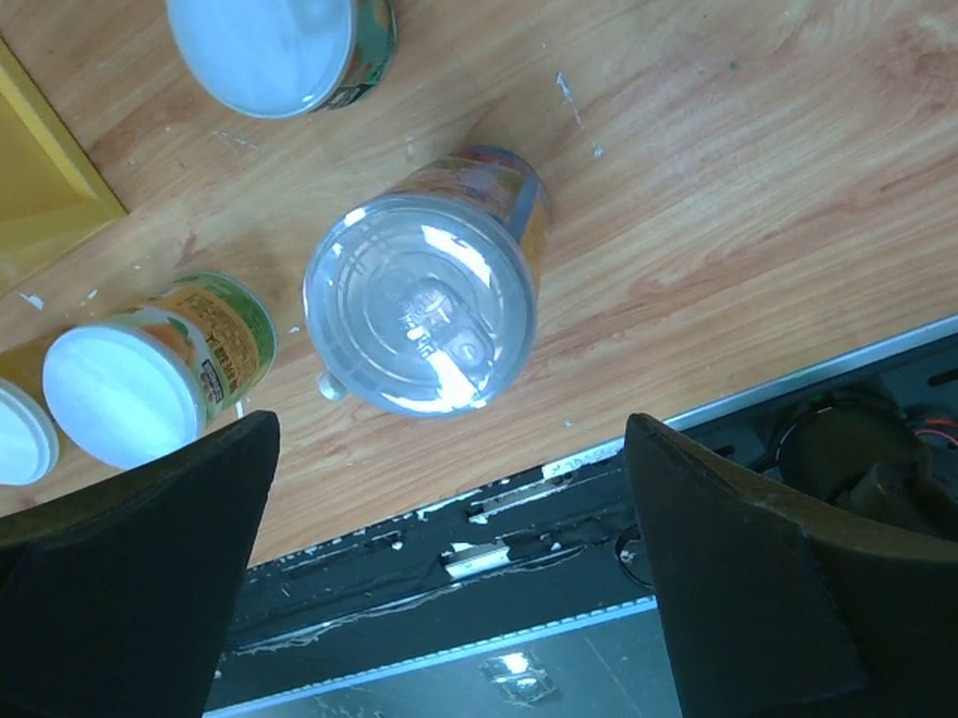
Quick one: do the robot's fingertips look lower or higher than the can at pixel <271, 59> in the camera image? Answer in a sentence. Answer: In the camera image, the robot's fingertips appear lower than the can at pixel <271, 59>.
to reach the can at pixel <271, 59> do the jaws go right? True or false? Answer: False
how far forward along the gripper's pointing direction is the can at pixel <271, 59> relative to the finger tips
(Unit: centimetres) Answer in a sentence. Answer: In the pointing direction, the distance still to close between the jaws and the can at pixel <271, 59> is 13.4 centimetres.
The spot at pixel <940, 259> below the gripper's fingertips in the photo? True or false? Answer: False.
